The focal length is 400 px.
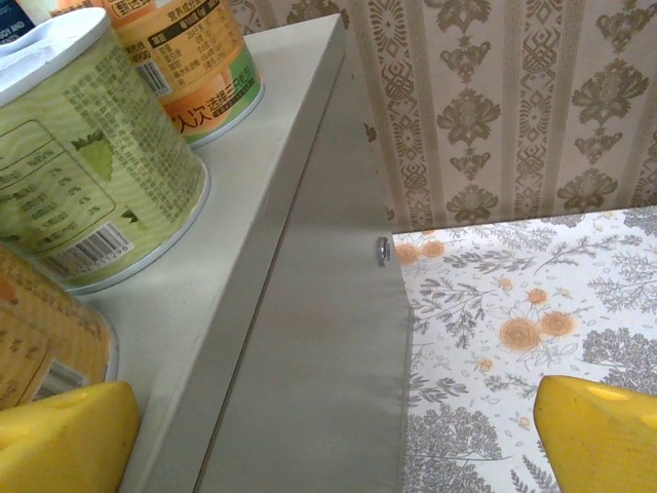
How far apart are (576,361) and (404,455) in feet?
0.65

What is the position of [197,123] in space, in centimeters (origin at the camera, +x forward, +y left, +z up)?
(17.2, 5.8, 5.3)

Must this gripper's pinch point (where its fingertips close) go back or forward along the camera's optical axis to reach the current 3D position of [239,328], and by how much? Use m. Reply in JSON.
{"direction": "forward", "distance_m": 0.029}

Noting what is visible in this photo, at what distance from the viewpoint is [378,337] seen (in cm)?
31.2

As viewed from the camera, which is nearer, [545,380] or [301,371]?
[545,380]

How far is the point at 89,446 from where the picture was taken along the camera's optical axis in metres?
0.08

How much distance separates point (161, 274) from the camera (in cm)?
12.9

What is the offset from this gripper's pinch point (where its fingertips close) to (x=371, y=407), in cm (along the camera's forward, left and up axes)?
(18.6, -2.6, -7.7)

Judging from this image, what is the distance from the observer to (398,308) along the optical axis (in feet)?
1.33

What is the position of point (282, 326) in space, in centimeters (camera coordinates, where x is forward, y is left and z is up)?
(15.1, 1.8, -3.0)

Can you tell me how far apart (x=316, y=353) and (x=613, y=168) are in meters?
0.48

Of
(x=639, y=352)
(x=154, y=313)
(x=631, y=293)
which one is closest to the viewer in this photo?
(x=154, y=313)

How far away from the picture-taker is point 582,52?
39.0 centimetres

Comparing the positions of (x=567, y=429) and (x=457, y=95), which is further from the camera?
(x=457, y=95)

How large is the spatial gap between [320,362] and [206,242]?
0.09 meters

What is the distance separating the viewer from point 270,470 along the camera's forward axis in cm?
13.6

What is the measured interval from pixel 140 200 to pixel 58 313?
4.3 cm

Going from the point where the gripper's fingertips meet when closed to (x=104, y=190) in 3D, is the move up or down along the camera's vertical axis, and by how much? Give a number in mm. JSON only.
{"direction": "up", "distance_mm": 52}

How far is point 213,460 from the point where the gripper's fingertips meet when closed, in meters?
0.04

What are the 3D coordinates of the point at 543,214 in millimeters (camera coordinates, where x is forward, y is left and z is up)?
(551, -293, 44)

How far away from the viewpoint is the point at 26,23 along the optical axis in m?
0.17

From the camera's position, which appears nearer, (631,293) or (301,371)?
(301,371)

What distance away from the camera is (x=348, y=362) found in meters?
0.23

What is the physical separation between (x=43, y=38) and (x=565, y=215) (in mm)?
590

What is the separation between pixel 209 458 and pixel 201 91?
13.6 centimetres

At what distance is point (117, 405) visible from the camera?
3.38 inches

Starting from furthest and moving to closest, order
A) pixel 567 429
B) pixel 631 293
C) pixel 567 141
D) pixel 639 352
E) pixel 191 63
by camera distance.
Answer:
pixel 567 141 → pixel 631 293 → pixel 639 352 → pixel 191 63 → pixel 567 429
